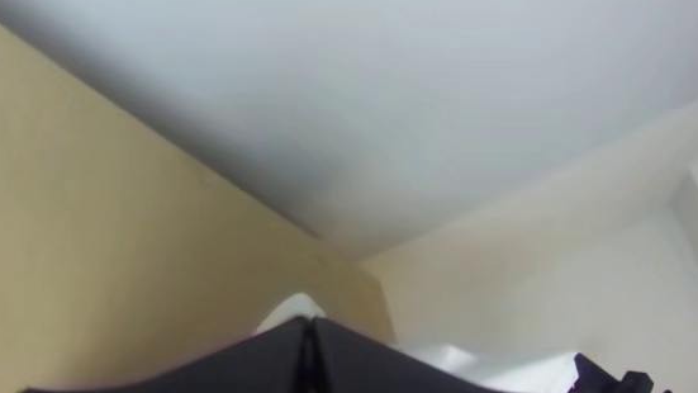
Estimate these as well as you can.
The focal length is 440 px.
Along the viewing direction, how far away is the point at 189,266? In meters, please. about 0.410m
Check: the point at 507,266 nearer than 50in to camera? no
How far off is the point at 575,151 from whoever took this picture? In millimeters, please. about 1119mm
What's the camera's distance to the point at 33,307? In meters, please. about 0.228m
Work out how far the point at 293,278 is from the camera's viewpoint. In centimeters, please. about 60.9cm
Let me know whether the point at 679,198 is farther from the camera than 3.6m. no
